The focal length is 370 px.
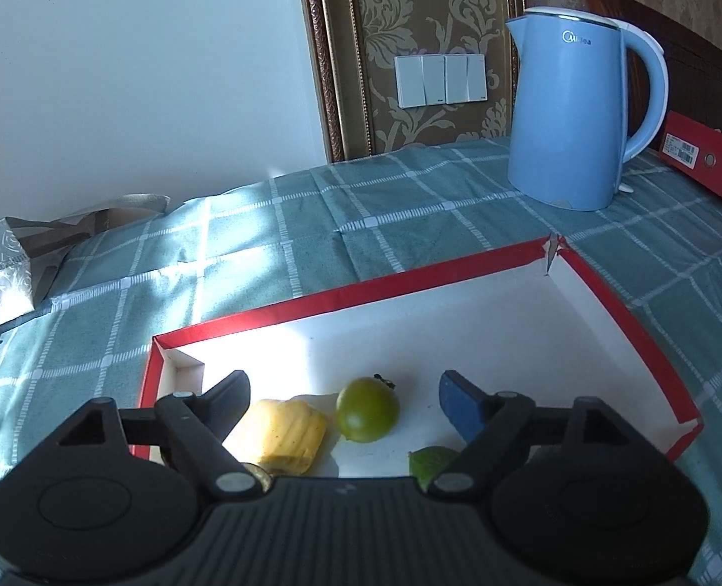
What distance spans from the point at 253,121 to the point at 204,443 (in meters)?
0.56

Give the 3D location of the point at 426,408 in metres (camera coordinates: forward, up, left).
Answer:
(0.211, -0.069, -0.039)

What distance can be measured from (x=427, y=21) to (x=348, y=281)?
471 millimetres

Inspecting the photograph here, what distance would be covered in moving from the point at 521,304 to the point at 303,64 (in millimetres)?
467

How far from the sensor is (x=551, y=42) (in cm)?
28.9

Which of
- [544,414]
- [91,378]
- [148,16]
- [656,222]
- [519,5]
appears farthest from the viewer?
[519,5]

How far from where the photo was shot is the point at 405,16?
18.23 inches

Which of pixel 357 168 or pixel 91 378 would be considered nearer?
pixel 91 378

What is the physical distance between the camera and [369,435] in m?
0.18

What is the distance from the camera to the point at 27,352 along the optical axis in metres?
0.27

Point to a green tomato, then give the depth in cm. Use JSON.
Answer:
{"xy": [368, 409], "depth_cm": 18.4}

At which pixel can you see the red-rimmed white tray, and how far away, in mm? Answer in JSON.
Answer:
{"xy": [622, 313], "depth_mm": 208}

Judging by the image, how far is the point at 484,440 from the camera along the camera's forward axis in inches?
2.98

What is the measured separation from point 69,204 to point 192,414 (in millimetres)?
652

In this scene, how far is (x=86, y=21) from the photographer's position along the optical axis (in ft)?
1.11

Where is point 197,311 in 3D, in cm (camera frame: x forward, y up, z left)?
(30.0, -1.7, 14.0)

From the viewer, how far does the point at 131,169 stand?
0.51m

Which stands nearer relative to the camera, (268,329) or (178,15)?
(268,329)

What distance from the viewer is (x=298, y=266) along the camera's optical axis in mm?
336
